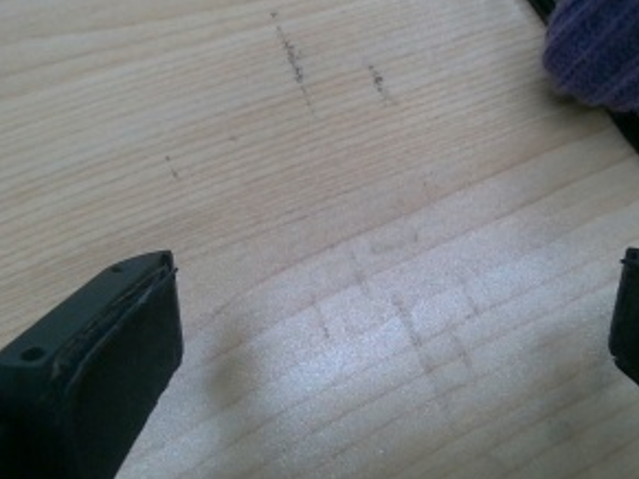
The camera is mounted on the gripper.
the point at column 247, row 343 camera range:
0.118 metres
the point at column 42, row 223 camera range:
0.137 metres
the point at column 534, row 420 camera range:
0.104 metres
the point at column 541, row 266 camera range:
0.117 metres
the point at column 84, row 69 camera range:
0.154 metres
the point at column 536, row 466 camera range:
0.101 metres
